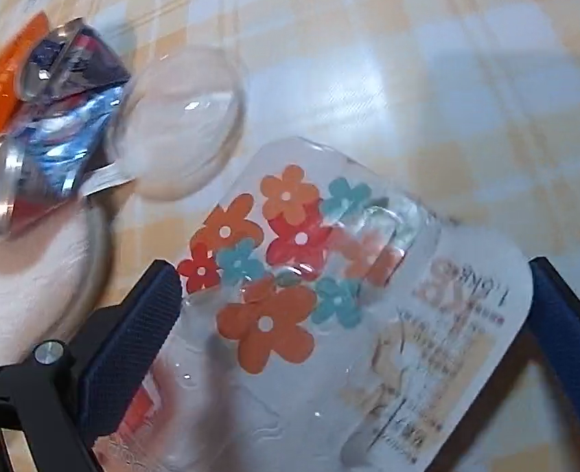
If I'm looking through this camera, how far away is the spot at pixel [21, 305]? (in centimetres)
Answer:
15.4 cm
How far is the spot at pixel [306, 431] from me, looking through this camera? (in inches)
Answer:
4.5 in
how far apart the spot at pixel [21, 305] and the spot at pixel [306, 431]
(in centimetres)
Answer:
12.7 cm
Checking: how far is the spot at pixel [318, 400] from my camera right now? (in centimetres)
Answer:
11.7 cm
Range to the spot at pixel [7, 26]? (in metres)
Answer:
0.291 m
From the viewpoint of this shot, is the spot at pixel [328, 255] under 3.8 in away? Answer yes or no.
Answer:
no
